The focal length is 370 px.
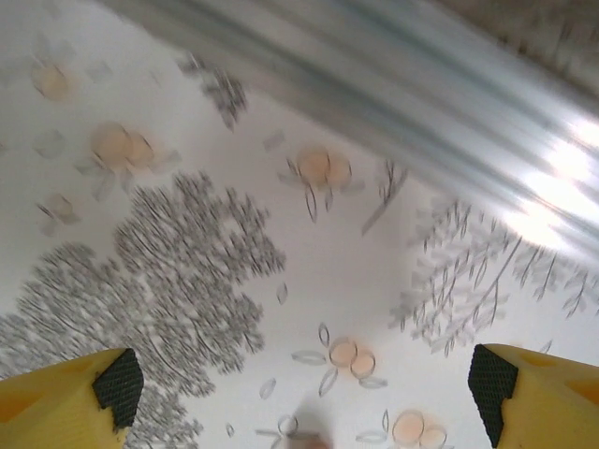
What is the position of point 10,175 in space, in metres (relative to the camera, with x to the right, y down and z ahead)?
(-0.086, -0.014, 0.107)

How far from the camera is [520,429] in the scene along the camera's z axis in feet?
0.245

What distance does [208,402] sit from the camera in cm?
12.0

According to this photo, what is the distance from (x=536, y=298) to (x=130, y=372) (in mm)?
126

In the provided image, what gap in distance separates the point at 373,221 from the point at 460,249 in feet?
0.099

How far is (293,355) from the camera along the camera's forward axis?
11.9 cm

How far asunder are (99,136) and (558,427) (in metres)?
0.129

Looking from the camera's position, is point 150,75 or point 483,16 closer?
point 150,75

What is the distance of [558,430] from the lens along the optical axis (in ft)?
0.211

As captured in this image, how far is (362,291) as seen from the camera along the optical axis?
0.118 meters

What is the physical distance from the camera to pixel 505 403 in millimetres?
80

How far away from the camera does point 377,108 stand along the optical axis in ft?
0.359

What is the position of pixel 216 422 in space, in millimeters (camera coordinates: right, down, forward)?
(-29, 66, 121)

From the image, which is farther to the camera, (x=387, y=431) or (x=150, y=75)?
(x=387, y=431)

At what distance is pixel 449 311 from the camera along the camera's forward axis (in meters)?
0.120

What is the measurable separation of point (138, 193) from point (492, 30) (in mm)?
128
